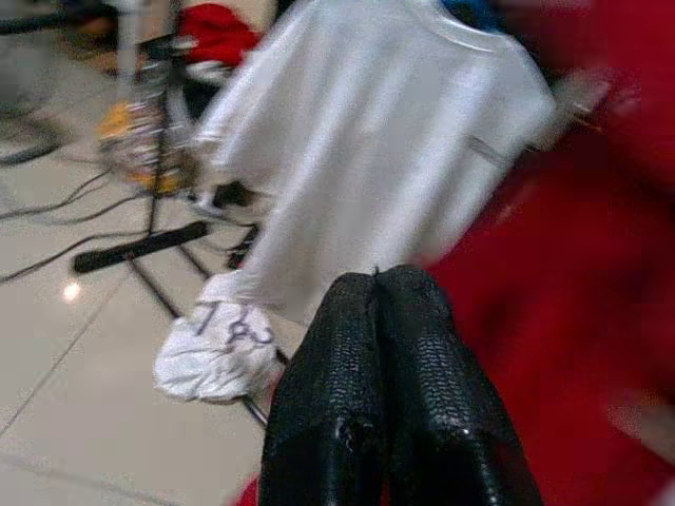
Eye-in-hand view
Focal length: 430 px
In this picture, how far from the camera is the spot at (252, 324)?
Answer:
1070 mm
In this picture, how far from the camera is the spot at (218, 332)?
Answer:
1014 mm
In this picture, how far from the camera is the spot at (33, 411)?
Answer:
773 mm
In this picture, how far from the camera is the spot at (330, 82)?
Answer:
530 mm
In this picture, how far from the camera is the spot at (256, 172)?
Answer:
584 mm
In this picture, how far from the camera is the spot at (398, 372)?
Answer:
66 mm
